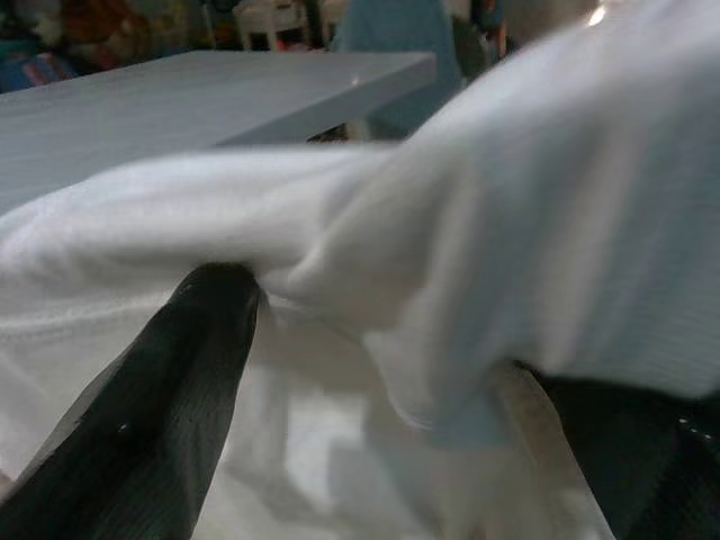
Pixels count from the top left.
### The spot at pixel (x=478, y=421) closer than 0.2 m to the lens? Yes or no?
yes

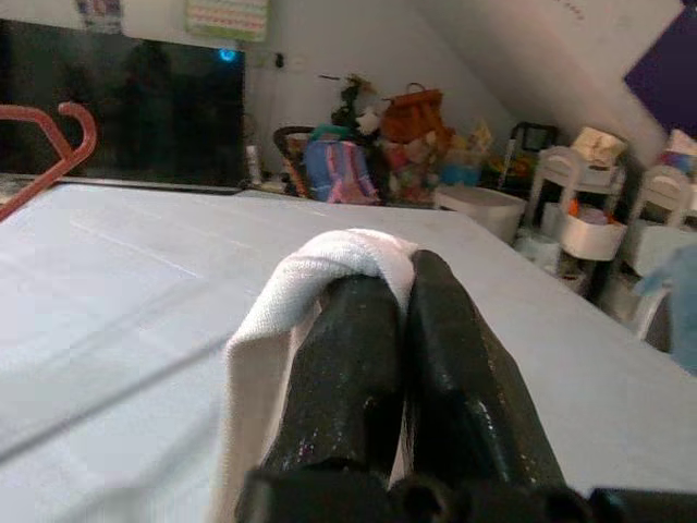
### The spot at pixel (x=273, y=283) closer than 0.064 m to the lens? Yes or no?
no

